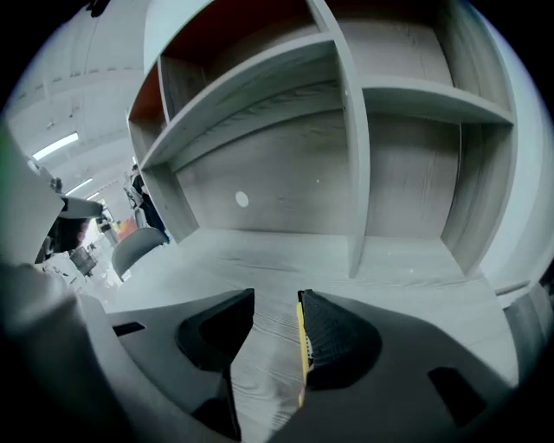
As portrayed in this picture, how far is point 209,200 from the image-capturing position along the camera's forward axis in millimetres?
444

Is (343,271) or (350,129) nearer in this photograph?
(350,129)

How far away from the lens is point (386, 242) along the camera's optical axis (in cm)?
24.2

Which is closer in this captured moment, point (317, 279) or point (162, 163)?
point (317, 279)

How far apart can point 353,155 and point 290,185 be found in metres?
0.166

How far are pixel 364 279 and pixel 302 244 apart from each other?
159 millimetres

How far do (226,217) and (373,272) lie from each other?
0.456 metres

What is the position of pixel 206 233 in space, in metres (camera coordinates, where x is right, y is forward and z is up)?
(-0.293, 0.502, -0.042)

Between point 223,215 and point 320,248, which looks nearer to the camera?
point 320,248

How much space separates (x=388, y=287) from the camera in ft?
0.527

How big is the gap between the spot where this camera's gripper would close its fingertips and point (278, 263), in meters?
0.173

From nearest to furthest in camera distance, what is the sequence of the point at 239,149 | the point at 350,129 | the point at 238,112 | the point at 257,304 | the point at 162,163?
the point at 350,129, the point at 257,304, the point at 238,112, the point at 239,149, the point at 162,163

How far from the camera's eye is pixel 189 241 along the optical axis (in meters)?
0.469

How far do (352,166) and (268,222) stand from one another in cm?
27.0

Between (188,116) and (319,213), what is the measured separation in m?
0.345

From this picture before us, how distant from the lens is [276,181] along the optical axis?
309mm

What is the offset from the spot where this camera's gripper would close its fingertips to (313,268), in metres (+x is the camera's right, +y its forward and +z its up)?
(0.079, 0.136, -0.037)

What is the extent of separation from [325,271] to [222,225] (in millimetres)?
410

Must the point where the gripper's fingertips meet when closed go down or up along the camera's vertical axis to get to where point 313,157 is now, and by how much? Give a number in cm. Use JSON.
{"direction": "up", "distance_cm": 18.9}

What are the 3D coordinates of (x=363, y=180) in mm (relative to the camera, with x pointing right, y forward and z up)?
(95, 123, 47)

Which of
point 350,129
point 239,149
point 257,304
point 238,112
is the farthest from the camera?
point 239,149

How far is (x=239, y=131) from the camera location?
0.262m

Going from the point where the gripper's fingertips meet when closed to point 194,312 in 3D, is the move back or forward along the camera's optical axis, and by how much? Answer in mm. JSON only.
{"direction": "back", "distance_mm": 55}

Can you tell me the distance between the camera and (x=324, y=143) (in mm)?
223

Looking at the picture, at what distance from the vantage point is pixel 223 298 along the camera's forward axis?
7.5 centimetres

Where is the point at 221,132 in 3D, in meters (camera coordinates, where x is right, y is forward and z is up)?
(-0.140, 0.274, 0.227)

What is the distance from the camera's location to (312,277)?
225 millimetres
